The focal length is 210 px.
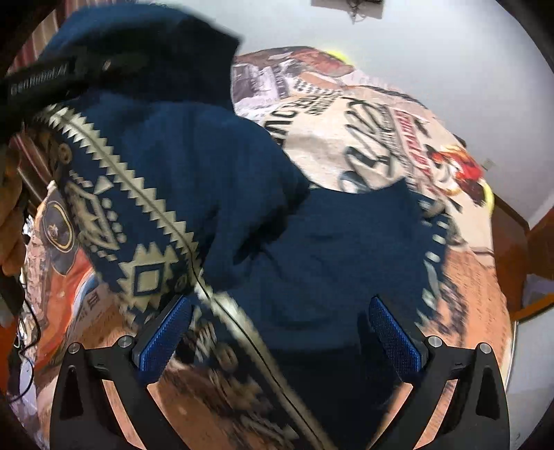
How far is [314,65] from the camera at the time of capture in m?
0.458

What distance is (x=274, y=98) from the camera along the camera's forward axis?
0.431 m

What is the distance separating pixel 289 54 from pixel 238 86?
231 mm

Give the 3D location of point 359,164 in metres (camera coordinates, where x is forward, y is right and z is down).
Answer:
(0.248, 0.103, -0.089)

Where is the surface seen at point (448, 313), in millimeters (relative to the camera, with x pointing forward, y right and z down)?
(142, 160, 75)

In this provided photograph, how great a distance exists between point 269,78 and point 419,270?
1.787 feet

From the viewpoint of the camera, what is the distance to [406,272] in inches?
5.45

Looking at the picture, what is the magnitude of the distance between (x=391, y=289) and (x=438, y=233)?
0.078 metres

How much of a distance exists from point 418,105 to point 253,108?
16.94 inches

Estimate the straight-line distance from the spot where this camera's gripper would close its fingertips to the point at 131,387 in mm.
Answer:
101

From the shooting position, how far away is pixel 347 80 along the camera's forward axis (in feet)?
1.478

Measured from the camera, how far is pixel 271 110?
11.79 inches

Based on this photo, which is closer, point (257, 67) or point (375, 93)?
point (375, 93)

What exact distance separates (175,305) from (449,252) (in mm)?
271

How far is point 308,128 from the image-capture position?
26.6cm

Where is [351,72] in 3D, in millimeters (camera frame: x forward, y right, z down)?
(463, 214, -472)

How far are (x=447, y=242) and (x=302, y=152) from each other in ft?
0.682

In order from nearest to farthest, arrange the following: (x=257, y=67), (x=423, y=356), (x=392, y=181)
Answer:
(x=423, y=356) → (x=392, y=181) → (x=257, y=67)

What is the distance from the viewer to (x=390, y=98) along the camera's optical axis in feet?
1.313

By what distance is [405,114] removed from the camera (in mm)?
338

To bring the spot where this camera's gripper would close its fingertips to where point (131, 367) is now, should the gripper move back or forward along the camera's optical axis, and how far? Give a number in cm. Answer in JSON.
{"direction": "back", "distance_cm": 8.2}

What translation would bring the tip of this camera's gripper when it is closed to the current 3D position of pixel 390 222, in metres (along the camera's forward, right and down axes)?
(0.033, 0.093, -0.046)

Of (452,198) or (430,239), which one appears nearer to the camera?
(430,239)

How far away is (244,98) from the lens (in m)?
0.432

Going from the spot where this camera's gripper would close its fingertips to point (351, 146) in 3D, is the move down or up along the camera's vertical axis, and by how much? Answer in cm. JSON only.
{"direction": "up", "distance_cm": 15.1}

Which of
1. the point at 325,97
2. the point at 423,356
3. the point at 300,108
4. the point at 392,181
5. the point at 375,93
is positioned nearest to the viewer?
the point at 423,356

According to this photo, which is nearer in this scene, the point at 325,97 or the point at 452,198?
the point at 452,198
